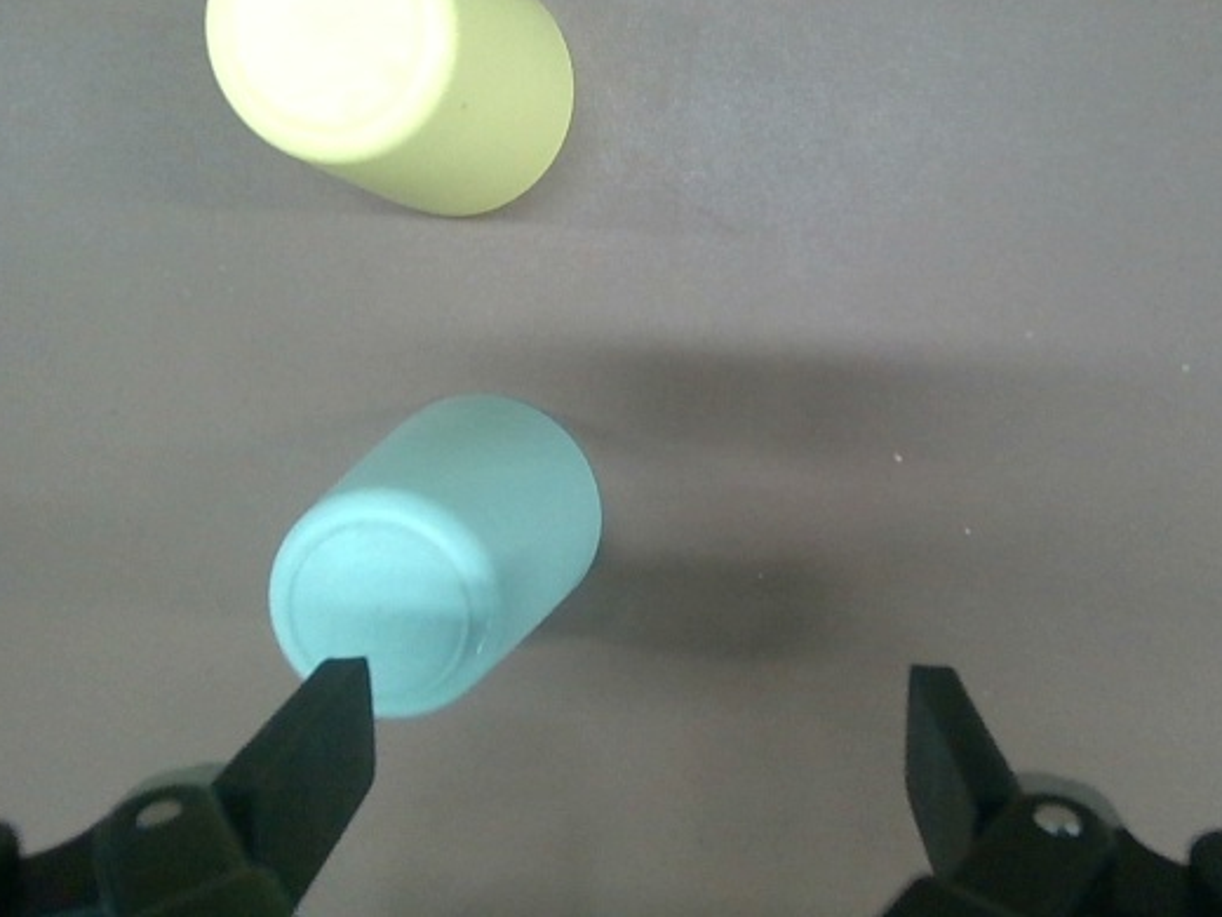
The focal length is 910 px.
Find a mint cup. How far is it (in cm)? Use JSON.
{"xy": [438, 586], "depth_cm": 20.8}
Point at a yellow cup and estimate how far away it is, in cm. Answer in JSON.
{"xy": [391, 52], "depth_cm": 19.5}
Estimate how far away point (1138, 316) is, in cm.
27.3
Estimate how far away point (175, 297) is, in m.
0.289
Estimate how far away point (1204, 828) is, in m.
0.290
